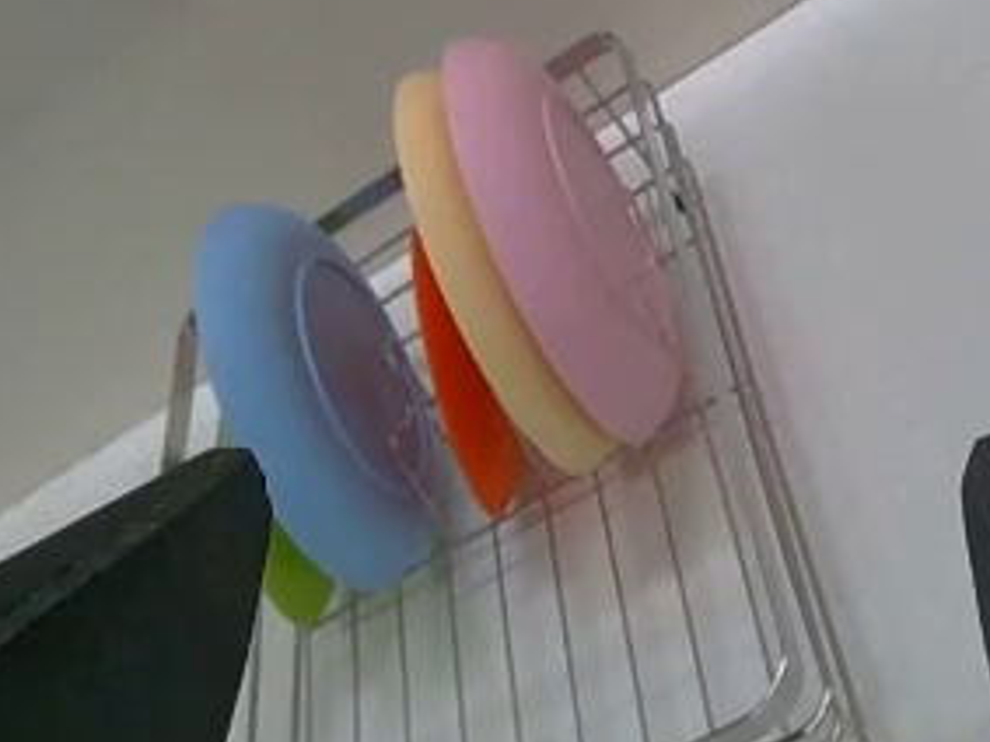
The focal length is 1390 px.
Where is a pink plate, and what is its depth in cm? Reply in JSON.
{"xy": [571, 253], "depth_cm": 53.5}
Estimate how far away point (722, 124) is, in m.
0.795
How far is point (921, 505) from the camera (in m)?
0.569
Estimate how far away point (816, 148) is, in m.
0.737
